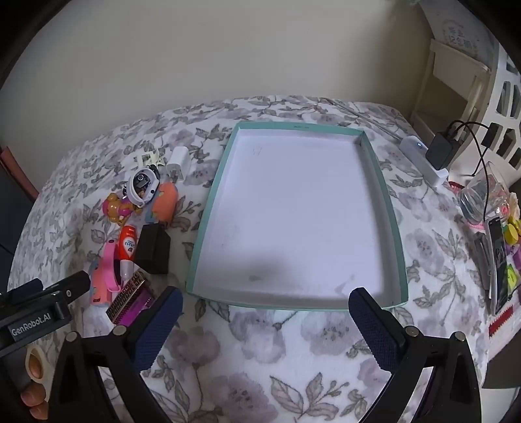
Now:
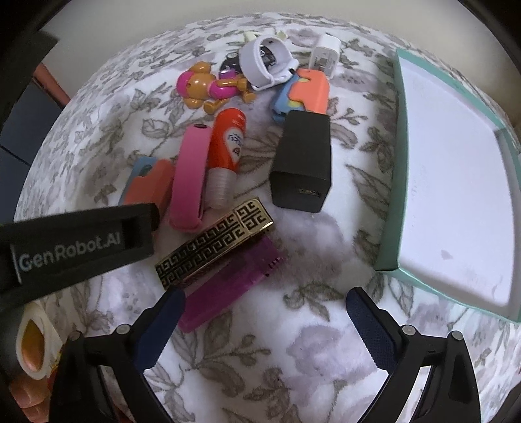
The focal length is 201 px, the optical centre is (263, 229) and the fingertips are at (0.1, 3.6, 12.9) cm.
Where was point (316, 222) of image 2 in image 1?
[167, 278]
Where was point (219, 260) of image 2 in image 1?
[129, 302]
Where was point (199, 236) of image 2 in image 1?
[120, 293]
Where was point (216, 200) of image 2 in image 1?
[124, 275]
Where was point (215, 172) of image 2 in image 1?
[122, 262]
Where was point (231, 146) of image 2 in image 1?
[127, 248]
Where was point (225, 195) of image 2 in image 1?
[128, 272]
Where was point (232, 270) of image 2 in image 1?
[134, 306]
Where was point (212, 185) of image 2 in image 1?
[121, 269]
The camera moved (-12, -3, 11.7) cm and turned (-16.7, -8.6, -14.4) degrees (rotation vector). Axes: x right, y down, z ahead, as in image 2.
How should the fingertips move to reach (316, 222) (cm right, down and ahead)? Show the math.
Match in image 1: (167, 278)
Lens distortion: too large to triangulate
Depth: about 12.4 cm
Right of the camera = (x - centre x) * depth / focal length = (316 - 263) * 12.4 / 201 = 3.3 cm
Down from the camera = (y - centre y) * depth / focal length = (222 - 229) * 12.4 / 201 = -0.4 cm
From the fingertips = (right, down, depth) - fingertips = (3.3, -0.4, 12.4) - (0.1, 3.6, 12.9) = (3.2, -4.0, -0.5) cm
Between the fingers? no
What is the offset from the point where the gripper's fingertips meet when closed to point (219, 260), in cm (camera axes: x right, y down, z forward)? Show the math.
Match in image 1: (129, 302)
Lens distortion: too large to triangulate
Depth: about 11.3 cm
Right of the camera = (x - centre x) * depth / focal length = (219 - 263) * 11.3 / 201 = -2.5 cm
Down from the camera = (y - centre y) * depth / focal length = (260 - 229) * 11.3 / 201 = 1.7 cm
From the fingertips = (right, down, depth) - fingertips = (-2.5, 1.7, 11.3) - (0.1, 3.6, 12.9) = (-2.6, -1.9, -1.6) cm
Between the fingers? no
